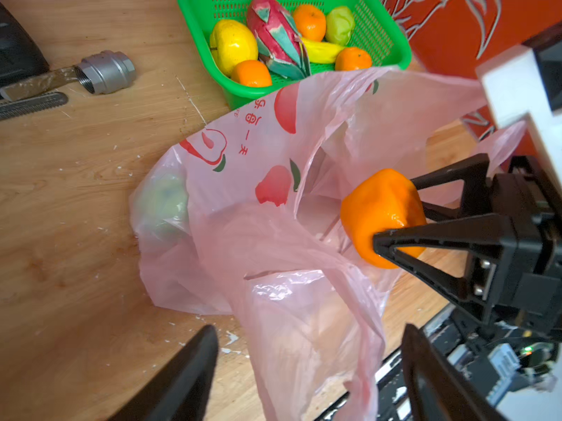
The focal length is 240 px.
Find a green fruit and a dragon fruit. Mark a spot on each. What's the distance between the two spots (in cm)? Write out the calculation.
Green fruit: at (340, 19), depth ≈ 47.7 cm
Dragon fruit: at (270, 21), depth ≈ 38.9 cm
Offset in the image plane ≈ 14.5 cm
Depth offset = 47.7 - 38.9 = 8.8 cm
Total distance = √(offset in the image plane² + depth offset²) = √(14.5² + 8.8²) = 17.0 cm
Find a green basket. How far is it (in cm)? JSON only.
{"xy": [377, 35], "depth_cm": 48.2}
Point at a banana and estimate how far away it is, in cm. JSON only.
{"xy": [324, 51], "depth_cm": 47.8}
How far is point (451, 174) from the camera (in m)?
0.203
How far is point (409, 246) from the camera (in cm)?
18.1
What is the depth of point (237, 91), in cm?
30.8
